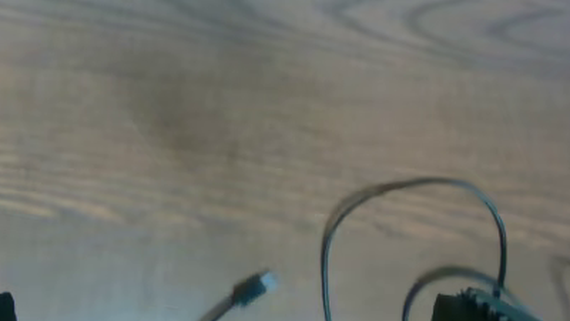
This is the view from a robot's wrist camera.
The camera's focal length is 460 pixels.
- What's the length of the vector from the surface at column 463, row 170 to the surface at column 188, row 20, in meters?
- 0.330 m
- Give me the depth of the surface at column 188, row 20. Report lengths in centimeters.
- 48.2 cm
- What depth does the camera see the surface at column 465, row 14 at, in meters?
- 0.567 m
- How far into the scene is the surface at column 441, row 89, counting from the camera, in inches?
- 20.9 in
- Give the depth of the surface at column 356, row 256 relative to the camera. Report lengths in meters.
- 0.459 m
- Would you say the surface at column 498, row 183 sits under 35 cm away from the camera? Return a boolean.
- false
